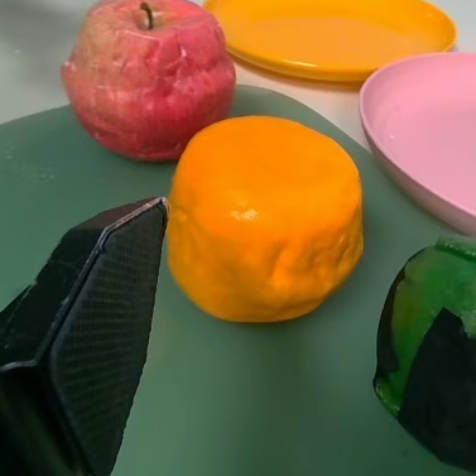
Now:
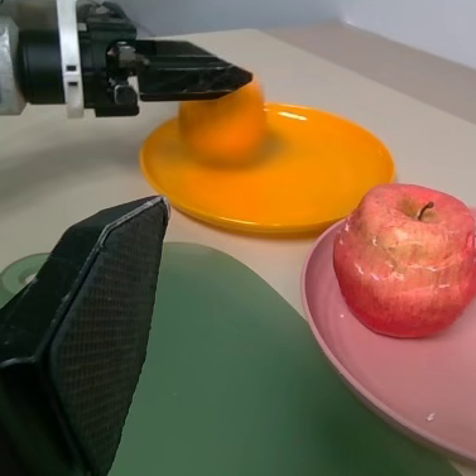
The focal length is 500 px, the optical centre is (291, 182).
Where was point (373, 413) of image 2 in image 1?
[433, 212]
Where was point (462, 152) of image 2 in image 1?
out of view
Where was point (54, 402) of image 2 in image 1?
on the gripper
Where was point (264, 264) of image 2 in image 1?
[324, 103]
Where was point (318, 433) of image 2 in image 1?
[380, 223]
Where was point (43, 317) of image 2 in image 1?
on the gripper
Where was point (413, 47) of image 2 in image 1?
out of view
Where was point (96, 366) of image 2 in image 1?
on the gripper
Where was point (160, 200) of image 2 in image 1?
on the gripper
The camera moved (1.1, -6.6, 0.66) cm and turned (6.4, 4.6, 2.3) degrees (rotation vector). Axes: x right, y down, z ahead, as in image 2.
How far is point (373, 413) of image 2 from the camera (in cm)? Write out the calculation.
In image 1: (433, 212)
Lens distortion: small
With the camera's turn undone = (433, 212) rotated by (-6.4, -4.6, -2.3) degrees = (394, 263)
Shift in y = 263 − 413 = -150 px
Pixels from centre = 263 − 182 = 81 px
Depth = (focal length × move down − pixels from centre × move ahead) ÷ shift = (500 × (-6.6) − 81 × 0.66) ÷ (-150) = (-3300 − 53.46) ÷ (-150) = -3353.46 ÷ (-150) = 22.4 cm
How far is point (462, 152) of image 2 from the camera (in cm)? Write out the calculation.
In image 1: out of view, so can't triangulate
Estimated depth ≈ 48.7 cm
